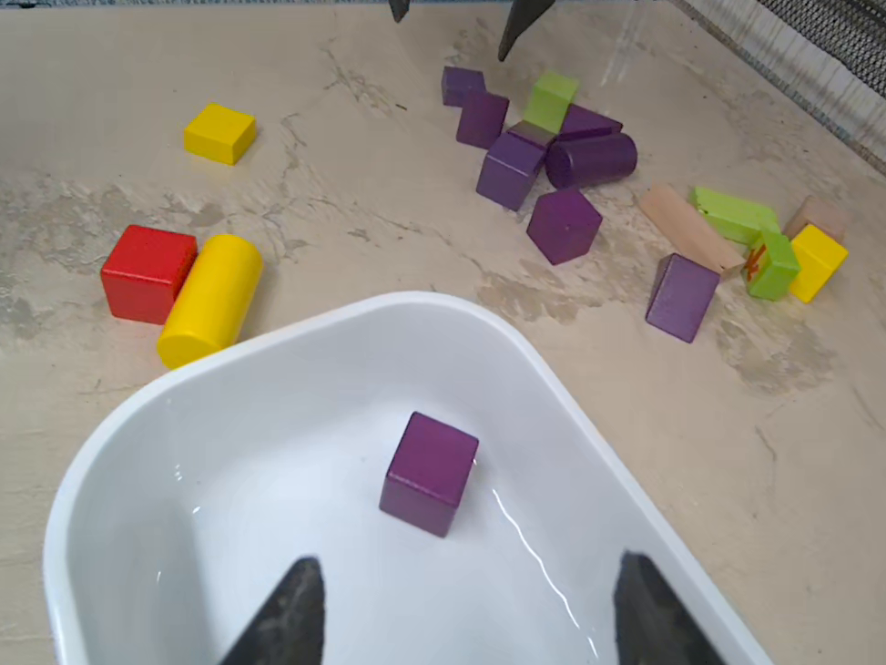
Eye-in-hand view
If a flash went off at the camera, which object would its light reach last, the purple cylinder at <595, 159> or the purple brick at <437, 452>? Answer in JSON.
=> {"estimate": "the purple cylinder"}
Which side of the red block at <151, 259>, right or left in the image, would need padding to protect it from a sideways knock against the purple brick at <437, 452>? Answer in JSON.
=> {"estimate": "right"}
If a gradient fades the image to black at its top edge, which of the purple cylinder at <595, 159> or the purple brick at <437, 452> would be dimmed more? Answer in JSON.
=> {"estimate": "the purple cylinder"}
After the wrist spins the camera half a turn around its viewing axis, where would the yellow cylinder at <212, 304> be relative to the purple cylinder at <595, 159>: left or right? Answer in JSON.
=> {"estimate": "right"}
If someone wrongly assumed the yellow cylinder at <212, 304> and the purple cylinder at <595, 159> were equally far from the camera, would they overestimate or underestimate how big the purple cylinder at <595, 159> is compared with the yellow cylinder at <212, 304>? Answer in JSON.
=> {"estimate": "underestimate"}
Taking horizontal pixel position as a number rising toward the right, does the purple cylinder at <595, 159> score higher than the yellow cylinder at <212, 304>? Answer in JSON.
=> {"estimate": "yes"}
